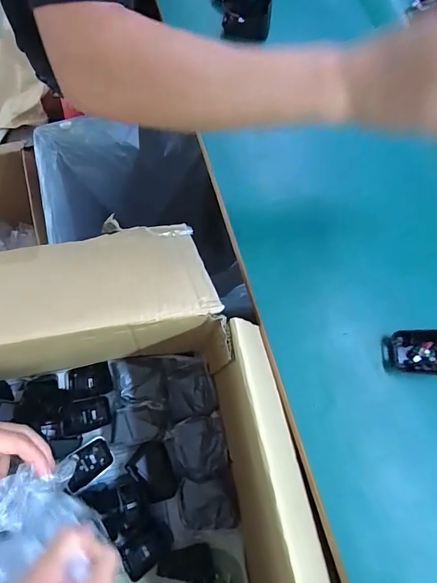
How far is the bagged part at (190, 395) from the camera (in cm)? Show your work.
Endpoints: (172, 357), (172, 425)
True size ≈ 9.3 cm
Apparent size = 425 - 357 = 68 px
Focal length ≈ 370 px
Depth = focal length × true size / apparent size = 370 × 9.3 / 68 = 50.6 cm
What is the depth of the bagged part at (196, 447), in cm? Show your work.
Endpoints: (187, 419), (207, 479)
True size ≈ 8.4 cm
Apparent size = √((207 - 187)² + (479 - 419)²) = 63 px
Depth = focal length × true size / apparent size = 370 × 8.4 / 63 = 49.3 cm
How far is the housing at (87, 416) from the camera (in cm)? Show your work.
Endpoints: (62, 420), (111, 412)
True size ≈ 7.0 cm
Apparent size = √((111 - 62)² + (420 - 412)²) = 50 px
Depth = focal length × true size / apparent size = 370 × 7.0 / 50 = 51.8 cm
